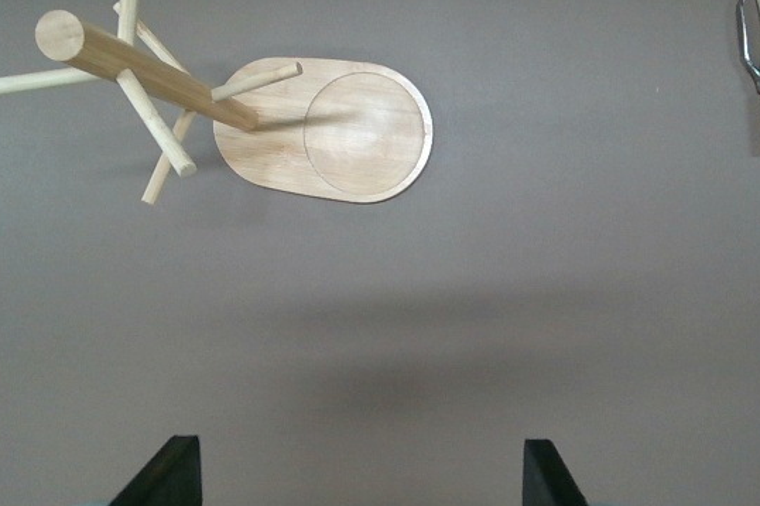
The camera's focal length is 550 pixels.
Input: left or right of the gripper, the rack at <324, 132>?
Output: I'm going with left.
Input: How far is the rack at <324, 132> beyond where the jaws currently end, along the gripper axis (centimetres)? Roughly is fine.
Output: The rack at <324, 132> is 39 cm ahead.
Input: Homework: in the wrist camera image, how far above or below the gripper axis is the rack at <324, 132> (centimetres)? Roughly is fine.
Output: A correction of 14 cm up.
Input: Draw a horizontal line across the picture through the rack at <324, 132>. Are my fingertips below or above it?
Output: In the picture, the fingertips are below the rack at <324, 132>.
